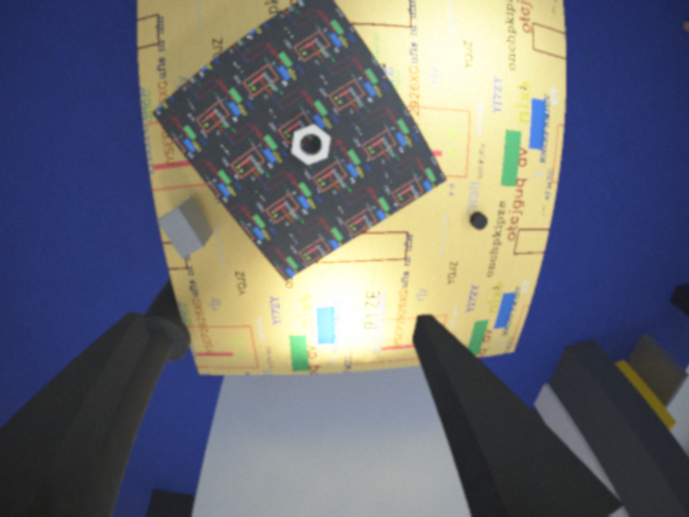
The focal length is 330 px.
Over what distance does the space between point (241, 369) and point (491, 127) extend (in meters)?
0.514

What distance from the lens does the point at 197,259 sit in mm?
415

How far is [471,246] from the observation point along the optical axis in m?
0.450

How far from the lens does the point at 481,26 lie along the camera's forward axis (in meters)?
0.322

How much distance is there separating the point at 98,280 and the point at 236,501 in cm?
127.7

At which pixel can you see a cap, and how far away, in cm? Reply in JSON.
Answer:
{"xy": [478, 220], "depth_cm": 42.1}

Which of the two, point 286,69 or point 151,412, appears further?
point 151,412

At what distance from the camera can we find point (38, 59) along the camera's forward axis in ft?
2.522

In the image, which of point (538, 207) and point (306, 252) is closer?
point (306, 252)

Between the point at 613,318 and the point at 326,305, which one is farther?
the point at 613,318

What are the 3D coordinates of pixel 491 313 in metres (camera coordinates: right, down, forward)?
(0.242, 0.090, 0.508)

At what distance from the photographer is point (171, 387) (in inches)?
60.21

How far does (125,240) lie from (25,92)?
84.8cm

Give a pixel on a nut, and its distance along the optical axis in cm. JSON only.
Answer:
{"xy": [310, 157], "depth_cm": 29.0}

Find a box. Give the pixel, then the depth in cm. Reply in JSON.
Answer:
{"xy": [286, 96], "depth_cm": 27.9}

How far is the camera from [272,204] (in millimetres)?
322

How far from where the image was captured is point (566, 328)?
164.9 cm

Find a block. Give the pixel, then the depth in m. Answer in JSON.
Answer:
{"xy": [185, 227], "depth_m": 0.345}

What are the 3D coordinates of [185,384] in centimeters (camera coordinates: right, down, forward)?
(-82.1, 66.3, 152.5)

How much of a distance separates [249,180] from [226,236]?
123 mm

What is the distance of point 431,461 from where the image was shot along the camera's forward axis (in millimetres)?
502
